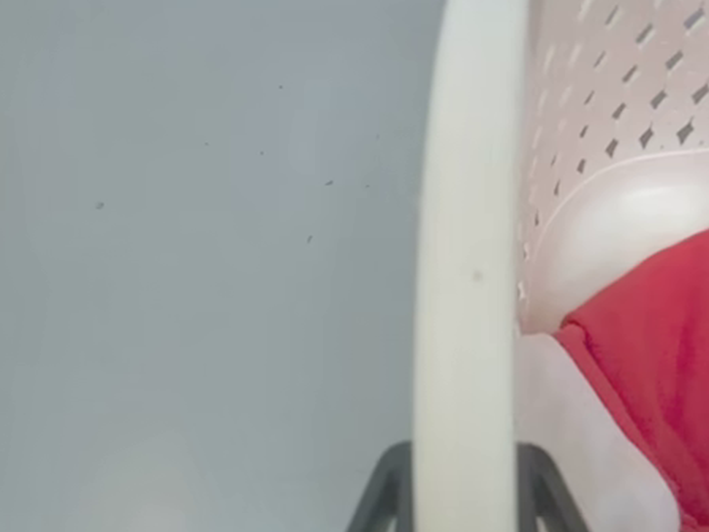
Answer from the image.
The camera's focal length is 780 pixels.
the spot at [62, 317] range from camera: 27 cm
camera range to the spot at [420, 45]: 27 cm
the spot at [398, 222] distance from viewpoint: 26 cm
the spot at [197, 70] depth estimate: 29 cm
greater camera distance (the spot at [674, 219], the spot at [632, 448]): the spot at [674, 219]
depth reading for the spot at [377, 0]: 28 cm
